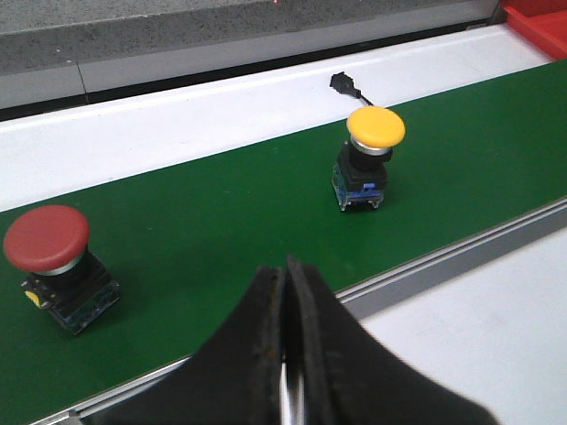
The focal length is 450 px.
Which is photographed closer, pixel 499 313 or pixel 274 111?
pixel 499 313

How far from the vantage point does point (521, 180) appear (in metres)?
0.37

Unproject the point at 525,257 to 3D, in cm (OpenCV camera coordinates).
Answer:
(21.9, 4.1, 41.2)

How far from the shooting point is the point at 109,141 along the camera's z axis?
0.45 m

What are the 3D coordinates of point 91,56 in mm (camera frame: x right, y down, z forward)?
(-190, -154, 440)

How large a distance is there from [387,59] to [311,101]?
144 millimetres

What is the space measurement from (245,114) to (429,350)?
11.94 inches

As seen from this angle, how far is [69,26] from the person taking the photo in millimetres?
409

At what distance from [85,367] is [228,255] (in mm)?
105

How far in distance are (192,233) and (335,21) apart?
349 mm

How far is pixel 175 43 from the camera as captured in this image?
18.36 inches

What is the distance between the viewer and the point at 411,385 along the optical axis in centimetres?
6.7

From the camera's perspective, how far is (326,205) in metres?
0.34

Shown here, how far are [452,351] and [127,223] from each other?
26.0 centimetres

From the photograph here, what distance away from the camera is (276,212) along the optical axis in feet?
1.09

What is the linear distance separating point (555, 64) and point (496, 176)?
0.21 metres

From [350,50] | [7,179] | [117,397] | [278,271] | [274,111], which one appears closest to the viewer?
[278,271]

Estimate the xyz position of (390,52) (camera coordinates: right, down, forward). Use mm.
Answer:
(145, -216, 600)

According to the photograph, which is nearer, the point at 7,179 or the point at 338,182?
the point at 338,182

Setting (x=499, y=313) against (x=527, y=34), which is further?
(x=527, y=34)

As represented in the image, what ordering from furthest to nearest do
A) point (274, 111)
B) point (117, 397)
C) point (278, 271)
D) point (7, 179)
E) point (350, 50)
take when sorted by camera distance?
1. point (350, 50)
2. point (274, 111)
3. point (7, 179)
4. point (117, 397)
5. point (278, 271)

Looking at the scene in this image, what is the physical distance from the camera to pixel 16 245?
211mm

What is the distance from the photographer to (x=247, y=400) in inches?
2.45
